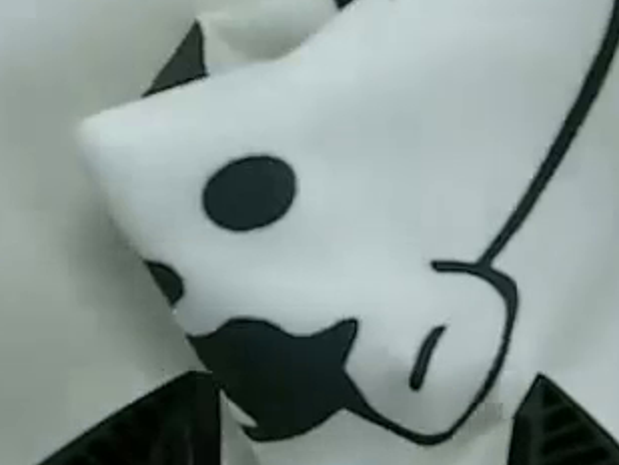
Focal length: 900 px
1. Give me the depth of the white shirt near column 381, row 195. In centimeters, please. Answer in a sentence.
The white shirt near column 381, row 195 is at a depth of 13.7 cm.
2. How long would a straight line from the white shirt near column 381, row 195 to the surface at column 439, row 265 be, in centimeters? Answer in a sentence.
From the white shirt near column 381, row 195 to the surface at column 439, row 265 it is 1.5 cm.
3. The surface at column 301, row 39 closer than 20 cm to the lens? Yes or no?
Yes
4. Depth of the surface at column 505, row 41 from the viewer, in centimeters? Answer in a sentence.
From where the picture was taken, the surface at column 505, row 41 is about 13.5 cm away.
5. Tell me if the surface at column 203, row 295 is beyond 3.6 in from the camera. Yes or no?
Yes
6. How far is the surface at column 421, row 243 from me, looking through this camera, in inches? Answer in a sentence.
The z-distance from the camera to the surface at column 421, row 243 is 5.5 in.
